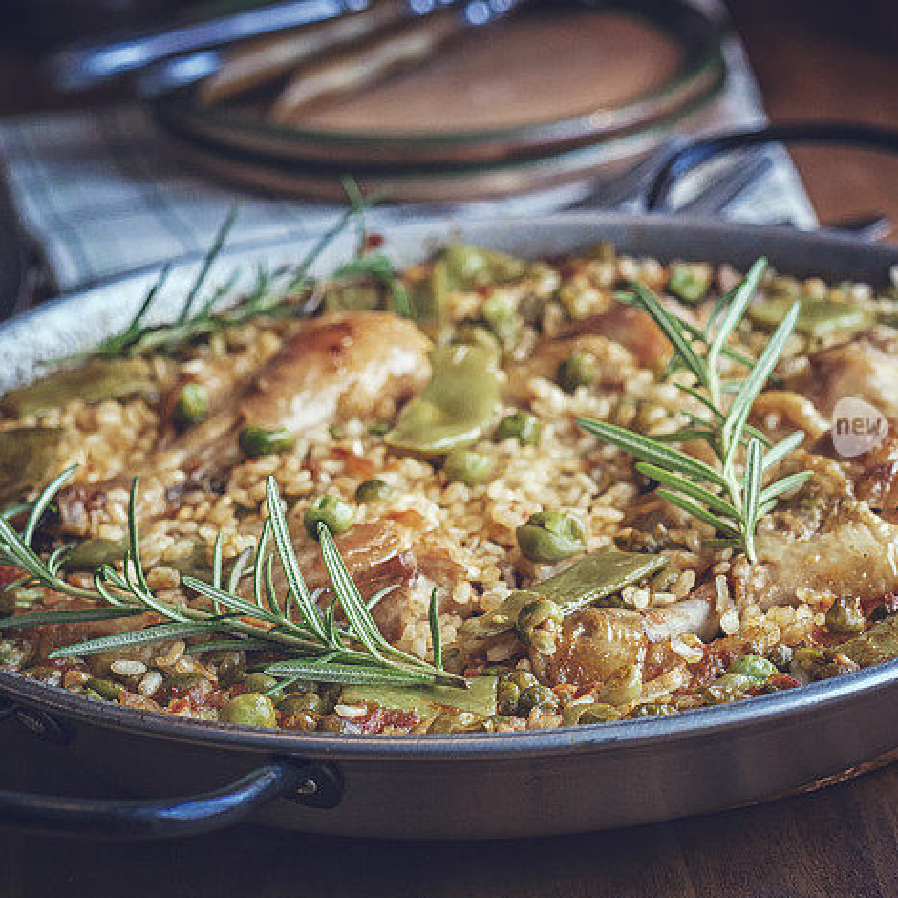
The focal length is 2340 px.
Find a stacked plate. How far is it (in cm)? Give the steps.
Position in the image: (480, 111)
Opposite edges: (193, 157), (721, 65)
Apparent span = sqrt((721 - 193)^2 + (157 - 65)^2) = 536 px
Physical span ≈ 21.3 cm
Depth = focal length * physical span / apparent span = 2340 * 21.3 / 536 = 93.0 cm
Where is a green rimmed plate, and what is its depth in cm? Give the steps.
Position in the image: (467, 144)
Opposite edges: (180, 138), (725, 69)
Apparent span = sqrt((725 - 180)^2 + (138 - 69)^2) = 549 px
Physical span ≈ 21.2 cm
Depth = focal length * physical span / apparent span = 2340 * 21.2 / 549 = 90.4 cm
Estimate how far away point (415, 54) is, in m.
0.988
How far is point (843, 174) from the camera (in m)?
0.966
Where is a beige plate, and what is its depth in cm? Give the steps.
Position in the image: (448, 176)
Opposite edges: (188, 161), (707, 119)
Apparent span = sqrt((707 - 188)^2 + (161 - 119)^2) = 521 px
Physical span ≈ 20.1 cm
Depth = focal length * physical span / apparent span = 2340 * 20.1 / 521 = 90.3 cm
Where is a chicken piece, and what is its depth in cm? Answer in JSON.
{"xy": [839, 547], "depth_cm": 62.7}
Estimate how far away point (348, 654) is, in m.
0.598
